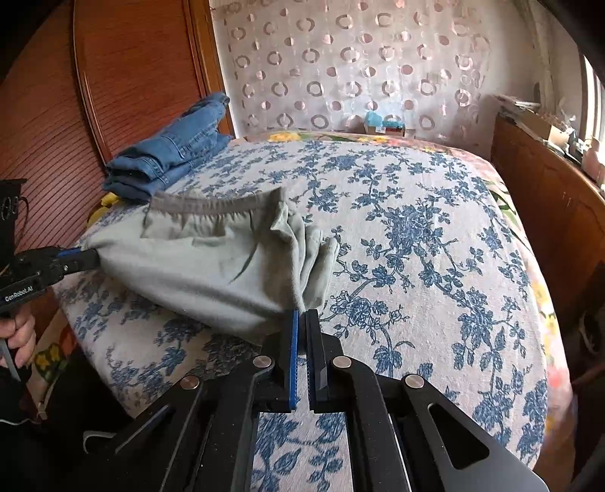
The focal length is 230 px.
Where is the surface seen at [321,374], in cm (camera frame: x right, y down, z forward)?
(0.7, 3.7, 7.7)

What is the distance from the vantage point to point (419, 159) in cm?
33.7

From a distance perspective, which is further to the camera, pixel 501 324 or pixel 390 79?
pixel 390 79

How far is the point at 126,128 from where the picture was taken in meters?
0.67

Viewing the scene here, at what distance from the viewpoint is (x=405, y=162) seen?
32.9 centimetres

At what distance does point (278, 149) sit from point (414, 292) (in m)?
0.36

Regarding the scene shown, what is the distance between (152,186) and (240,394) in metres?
0.41

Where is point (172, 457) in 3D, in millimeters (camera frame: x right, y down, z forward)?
(-32, 48, 40)

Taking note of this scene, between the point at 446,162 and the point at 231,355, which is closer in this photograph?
the point at 231,355

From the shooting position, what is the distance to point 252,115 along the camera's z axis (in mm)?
1952

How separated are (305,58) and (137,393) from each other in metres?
2.20

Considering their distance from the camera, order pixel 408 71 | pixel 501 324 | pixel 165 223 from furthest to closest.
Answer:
pixel 408 71 → pixel 165 223 → pixel 501 324

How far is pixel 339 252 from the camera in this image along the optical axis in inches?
8.19

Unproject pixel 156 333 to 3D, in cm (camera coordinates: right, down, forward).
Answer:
(-11.9, 5.6, 17.0)

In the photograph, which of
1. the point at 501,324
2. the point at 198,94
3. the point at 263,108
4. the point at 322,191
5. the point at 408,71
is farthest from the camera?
the point at 263,108

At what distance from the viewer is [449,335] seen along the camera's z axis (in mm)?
143

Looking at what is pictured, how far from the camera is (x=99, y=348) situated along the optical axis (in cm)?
16.1

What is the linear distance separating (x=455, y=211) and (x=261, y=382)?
0.874ft

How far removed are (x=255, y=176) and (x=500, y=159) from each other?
2.02 m

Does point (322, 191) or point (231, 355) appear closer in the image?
point (231, 355)

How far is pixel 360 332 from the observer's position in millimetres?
155

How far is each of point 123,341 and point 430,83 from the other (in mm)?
2180

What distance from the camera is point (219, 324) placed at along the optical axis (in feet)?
0.48
